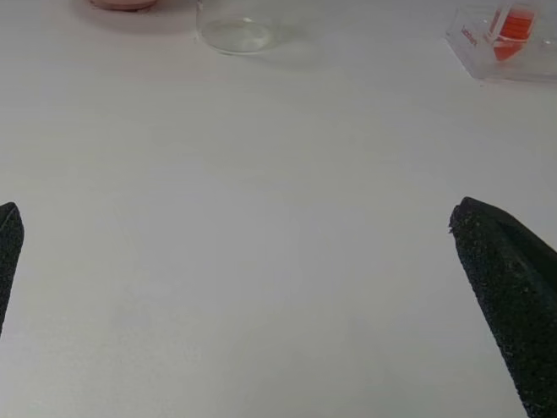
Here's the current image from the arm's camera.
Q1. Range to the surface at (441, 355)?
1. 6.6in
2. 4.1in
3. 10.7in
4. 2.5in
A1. 3

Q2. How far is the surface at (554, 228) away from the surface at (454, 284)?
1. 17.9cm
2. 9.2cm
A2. 2

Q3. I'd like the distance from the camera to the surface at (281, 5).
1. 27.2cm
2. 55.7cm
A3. 2

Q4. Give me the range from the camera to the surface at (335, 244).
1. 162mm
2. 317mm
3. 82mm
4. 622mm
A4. 2

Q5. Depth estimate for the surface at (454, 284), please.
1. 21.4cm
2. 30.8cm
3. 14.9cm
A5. 2

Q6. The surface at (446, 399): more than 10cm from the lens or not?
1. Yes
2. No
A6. 1

